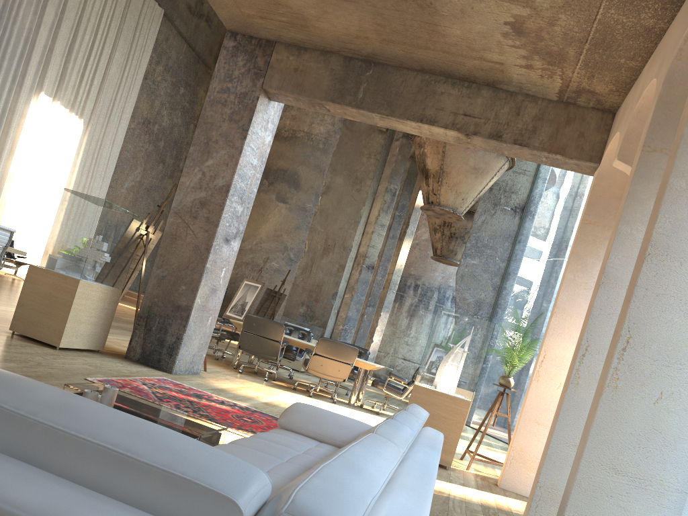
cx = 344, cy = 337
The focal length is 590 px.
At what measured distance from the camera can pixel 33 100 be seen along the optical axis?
14.2 metres

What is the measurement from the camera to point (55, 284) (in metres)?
5.81

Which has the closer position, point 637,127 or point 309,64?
point 637,127

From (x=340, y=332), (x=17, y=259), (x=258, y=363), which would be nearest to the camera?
(x=258, y=363)

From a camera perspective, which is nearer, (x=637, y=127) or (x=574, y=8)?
(x=574, y=8)

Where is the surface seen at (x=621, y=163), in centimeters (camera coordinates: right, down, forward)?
(231, -145, 491)

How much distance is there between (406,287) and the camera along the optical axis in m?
19.6

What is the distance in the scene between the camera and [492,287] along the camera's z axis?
481 inches

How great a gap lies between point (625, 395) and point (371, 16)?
4.23m

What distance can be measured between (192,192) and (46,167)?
10743 mm

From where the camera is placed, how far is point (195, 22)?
19.6 m

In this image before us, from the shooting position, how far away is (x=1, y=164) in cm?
1370

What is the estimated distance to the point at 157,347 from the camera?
6.56m

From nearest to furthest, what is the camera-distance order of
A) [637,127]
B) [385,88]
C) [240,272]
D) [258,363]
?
1. [637,127]
2. [385,88]
3. [258,363]
4. [240,272]

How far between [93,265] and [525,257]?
99.9 feet

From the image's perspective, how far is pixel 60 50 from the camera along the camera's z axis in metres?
14.4

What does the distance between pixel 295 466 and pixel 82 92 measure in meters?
16.2

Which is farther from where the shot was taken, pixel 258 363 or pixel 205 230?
pixel 258 363

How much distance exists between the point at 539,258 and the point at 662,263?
4352cm

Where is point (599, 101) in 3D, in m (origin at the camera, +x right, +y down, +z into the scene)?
(2.46, -2.27, 5.67)

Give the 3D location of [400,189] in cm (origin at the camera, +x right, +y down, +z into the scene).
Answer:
(137, -357, 1422)

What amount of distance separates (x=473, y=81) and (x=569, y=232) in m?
21.7

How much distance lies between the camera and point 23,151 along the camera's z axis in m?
14.2
